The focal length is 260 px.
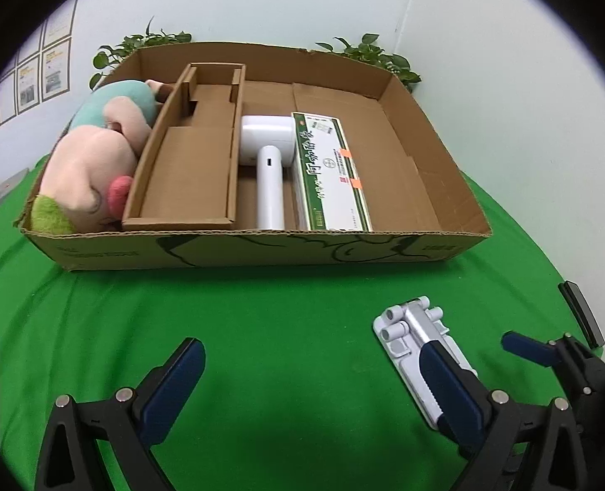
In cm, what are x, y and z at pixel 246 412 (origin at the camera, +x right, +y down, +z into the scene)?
(-3.7, 10.4, 13.2)

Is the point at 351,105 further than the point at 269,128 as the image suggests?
Yes

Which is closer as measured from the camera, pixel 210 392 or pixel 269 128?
pixel 210 392

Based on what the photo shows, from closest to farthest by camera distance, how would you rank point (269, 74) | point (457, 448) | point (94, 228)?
point (457, 448) → point (94, 228) → point (269, 74)

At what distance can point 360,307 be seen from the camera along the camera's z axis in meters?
0.210

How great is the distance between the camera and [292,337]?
179 millimetres

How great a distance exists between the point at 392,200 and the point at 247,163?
0.178 metres

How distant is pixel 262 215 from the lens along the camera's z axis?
0.704ft

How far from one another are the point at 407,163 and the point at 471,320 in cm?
24.1

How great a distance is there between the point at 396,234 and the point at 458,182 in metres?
0.161

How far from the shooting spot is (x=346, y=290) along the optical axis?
0.220 metres

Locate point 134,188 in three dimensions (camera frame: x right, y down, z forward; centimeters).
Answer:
(-12.3, -4.3, 15.3)

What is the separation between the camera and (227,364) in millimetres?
154

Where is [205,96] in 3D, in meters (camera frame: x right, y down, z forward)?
(-0.127, -0.195, 0.273)

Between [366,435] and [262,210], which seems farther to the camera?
[262,210]

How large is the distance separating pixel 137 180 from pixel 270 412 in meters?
0.187

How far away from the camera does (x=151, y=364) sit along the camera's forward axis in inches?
5.46

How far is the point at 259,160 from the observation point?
0.236m

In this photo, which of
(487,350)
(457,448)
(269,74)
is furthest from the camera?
(269,74)

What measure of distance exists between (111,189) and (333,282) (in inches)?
8.05

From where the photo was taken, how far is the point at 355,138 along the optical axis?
34.4 cm

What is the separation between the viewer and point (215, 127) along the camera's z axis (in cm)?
24.8

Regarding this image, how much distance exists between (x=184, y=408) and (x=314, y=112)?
1.296ft
